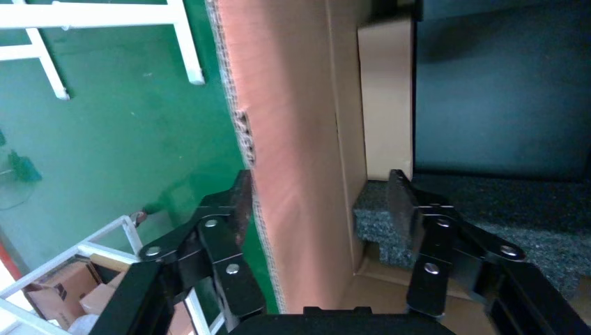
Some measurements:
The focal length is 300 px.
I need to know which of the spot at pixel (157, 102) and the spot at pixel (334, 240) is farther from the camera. The spot at pixel (157, 102)
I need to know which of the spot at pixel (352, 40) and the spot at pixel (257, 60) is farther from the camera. The spot at pixel (352, 40)
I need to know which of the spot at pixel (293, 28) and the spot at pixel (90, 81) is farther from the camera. The spot at pixel (90, 81)
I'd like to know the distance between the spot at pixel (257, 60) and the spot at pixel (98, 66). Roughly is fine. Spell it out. One hundred fifty-eight centimetres
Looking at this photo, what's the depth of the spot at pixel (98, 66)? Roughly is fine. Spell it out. One hundred thirty-nine centimetres
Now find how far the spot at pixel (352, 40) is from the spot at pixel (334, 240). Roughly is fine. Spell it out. Nineteen centimetres
